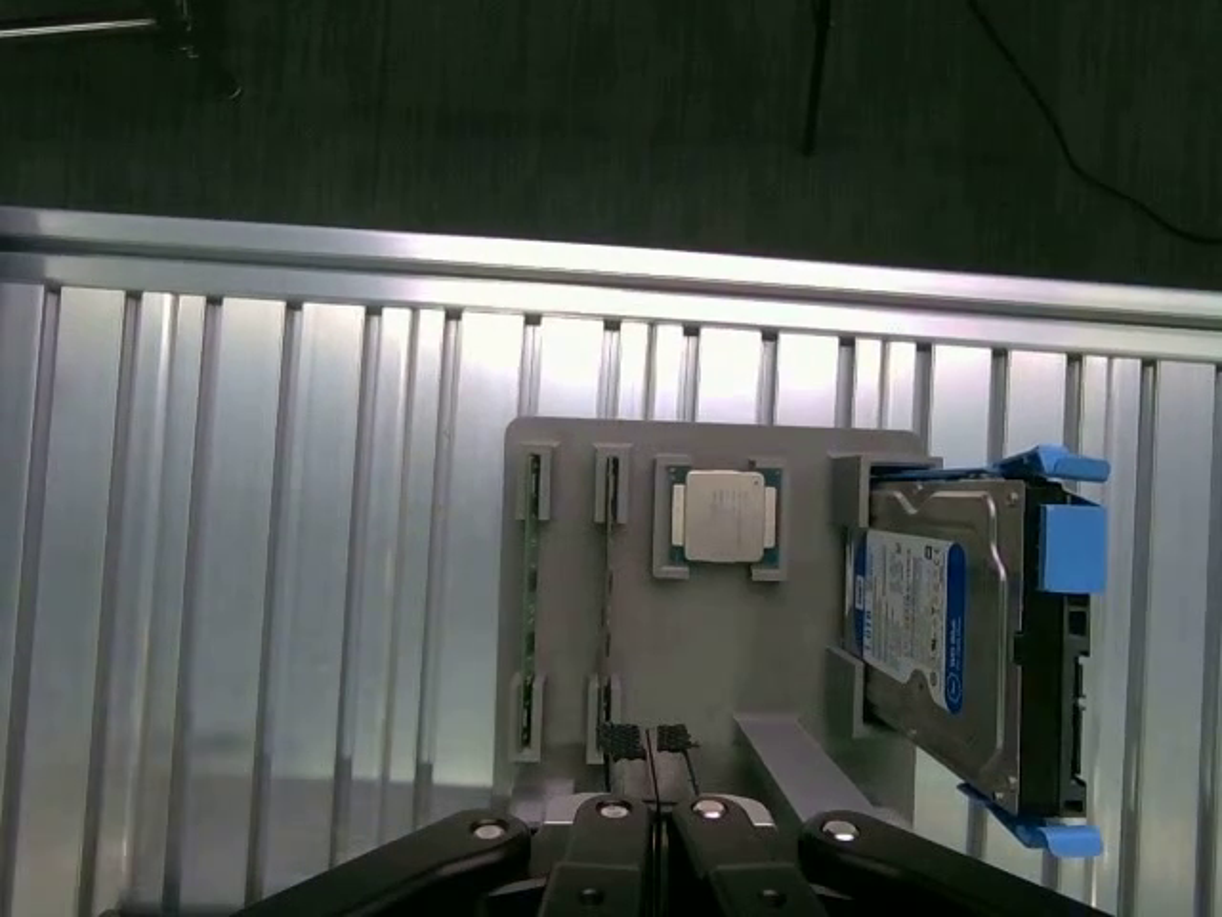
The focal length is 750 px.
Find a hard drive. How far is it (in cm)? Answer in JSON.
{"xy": [965, 639], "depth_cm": 25.1}
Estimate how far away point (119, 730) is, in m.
0.362
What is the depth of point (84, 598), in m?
0.364
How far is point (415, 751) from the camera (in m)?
0.366
